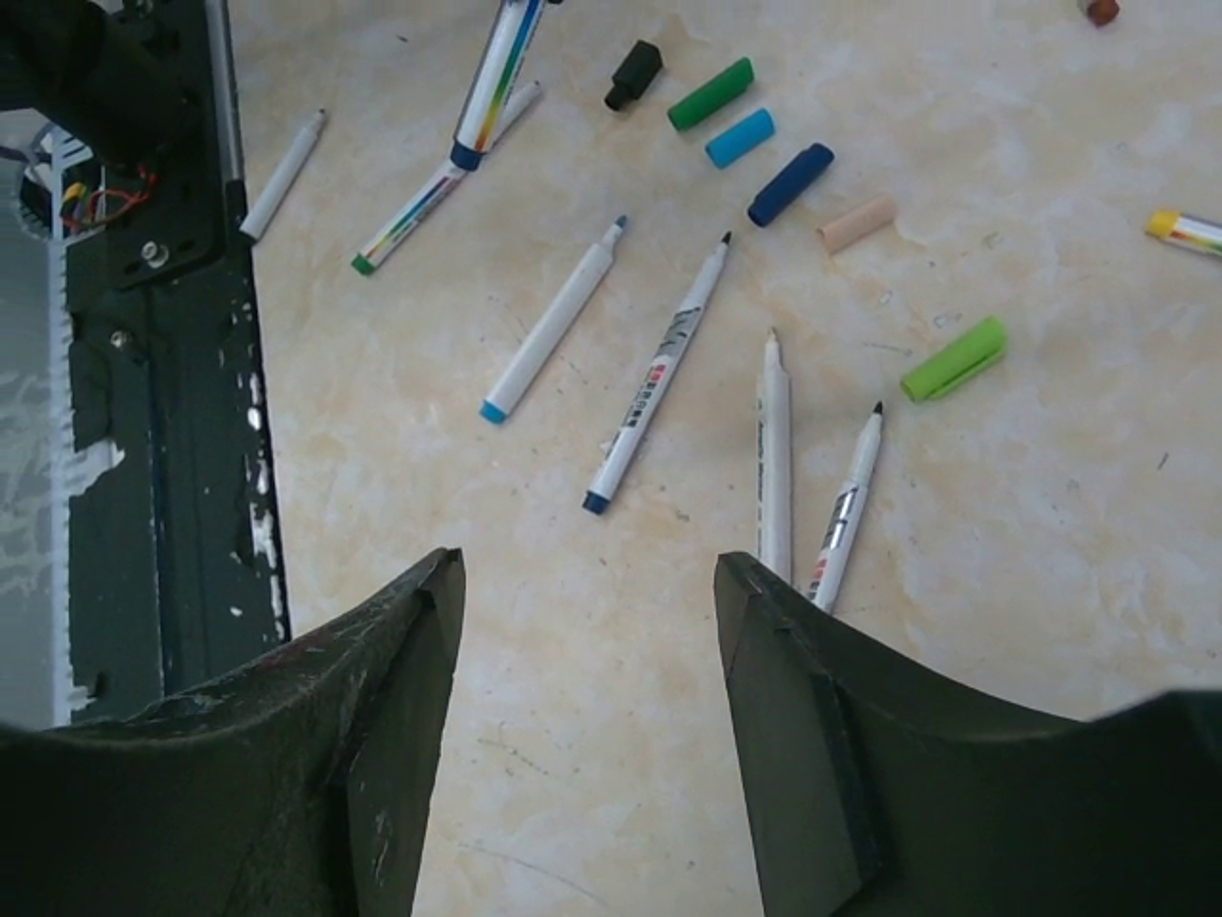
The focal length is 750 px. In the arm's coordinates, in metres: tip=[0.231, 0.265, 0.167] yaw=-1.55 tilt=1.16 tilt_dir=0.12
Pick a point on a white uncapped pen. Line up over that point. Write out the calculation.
White uncapped pen: pixel (776, 440)
Spot straight below the gripper: (688, 619)
Error right in the image ≈ 0.037 m
Error up in the image ≈ 0.067 m
Image right, in the arm's axes = (cos(yaw), sin(yaw)) = (cos(-1.55), sin(-1.55)) = (0.021, -1.000)
Image up, in the arm's axes = (-sin(yaw), cos(yaw)) = (1.000, 0.021)
Move = error right · image right + error up · image up = 0.037 · (0.021, -1.000) + 0.067 · (1.000, 0.021) = (0.068, -0.036) m
Target = tip + move = (0.231, 0.265) + (0.068, -0.036) = (0.299, 0.229) m
Length of the move = √(0.068² + (-0.036)²) = 0.077 m
Lined up before moving (within 0.02 m)? 0.077 ≥ 0.02, so no
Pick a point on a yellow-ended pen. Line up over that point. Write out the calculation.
Yellow-ended pen: pixel (1190, 234)
Spot straight below the gripper: (688, 619)
Error right in the image ≈ 0.192 m
Error up in the image ≈ 0.135 m
Image right, in the arm's axes = (cos(yaw), sin(yaw)) = (cos(-1.55), sin(-1.55)) = (0.021, -1.000)
Image up, in the arm's axes = (-sin(yaw), cos(yaw)) = (1.000, 0.021)
Move = error right · image right + error up · image up = 0.192 · (0.021, -1.000) + 0.135 · (1.000, 0.021) = (0.139, -0.189) m
Target = tip + move = (0.231, 0.265) + (0.139, -0.189) = (0.370, 0.076) m
Length of the move = √(0.139² + (-0.189)²) = 0.235 m
Lined up before moving (within 0.02 m)? 0.235 ≥ 0.02, so no
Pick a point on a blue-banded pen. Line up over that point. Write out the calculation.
Blue-banded pen: pixel (495, 88)
Spot straight below the gripper: (688, 619)
Error right in the image ≈ -0.029 m
Error up in the image ≈ 0.128 m
Image right, in the arm's axes = (cos(yaw), sin(yaw)) = (cos(-1.55), sin(-1.55)) = (0.021, -1.000)
Image up, in the arm's axes = (-sin(yaw), cos(yaw)) = (1.000, 0.021)
Move = error right · image right + error up · image up = -0.029 · (0.021, -1.000) + 0.128 · (1.000, 0.021) = (0.127, 0.032) m
Target = tip + move = (0.231, 0.265) + (0.127, 0.032) = (0.358, 0.297) m
Length of the move = √(0.127² + 0.032²) = 0.131 m
Lined up before moving (within 0.02 m)? 0.131 ≥ 0.02, so no
